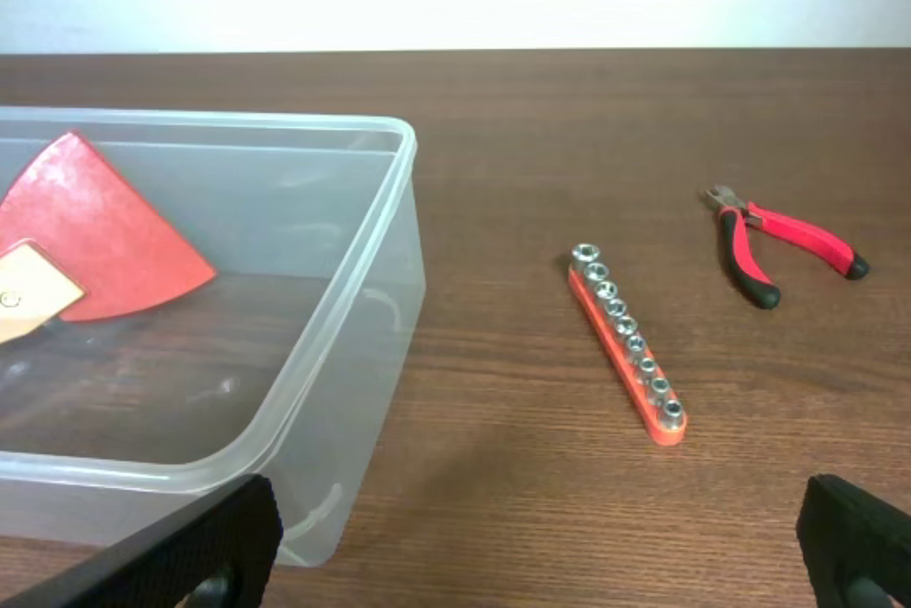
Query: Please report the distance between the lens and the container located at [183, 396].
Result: About 27.6 centimeters.
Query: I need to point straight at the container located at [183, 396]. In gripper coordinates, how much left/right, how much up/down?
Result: Move 17.8 centimeters left and 8.6 centimeters down.
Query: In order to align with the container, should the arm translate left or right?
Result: Left for the container.
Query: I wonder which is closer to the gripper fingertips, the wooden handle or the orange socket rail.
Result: The orange socket rail, it's closer.
